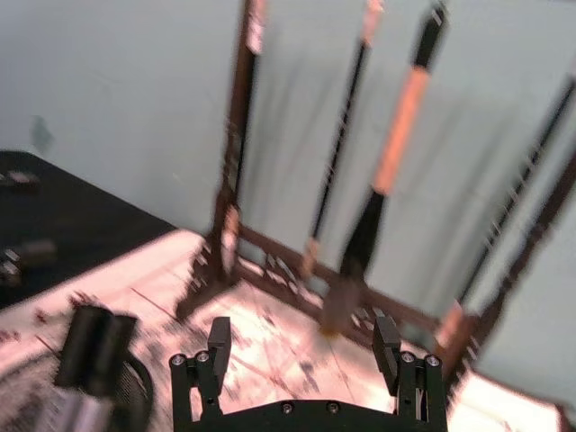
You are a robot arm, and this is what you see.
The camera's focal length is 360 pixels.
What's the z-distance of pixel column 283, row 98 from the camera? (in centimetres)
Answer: 42.0 centimetres
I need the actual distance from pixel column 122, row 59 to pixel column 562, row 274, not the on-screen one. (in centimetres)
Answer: 62.8 centimetres
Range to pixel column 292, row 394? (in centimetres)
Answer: 34.1 centimetres
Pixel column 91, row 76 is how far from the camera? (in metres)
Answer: 0.601 metres
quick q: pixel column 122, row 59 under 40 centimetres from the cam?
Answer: no
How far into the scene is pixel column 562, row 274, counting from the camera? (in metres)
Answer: 0.316 metres
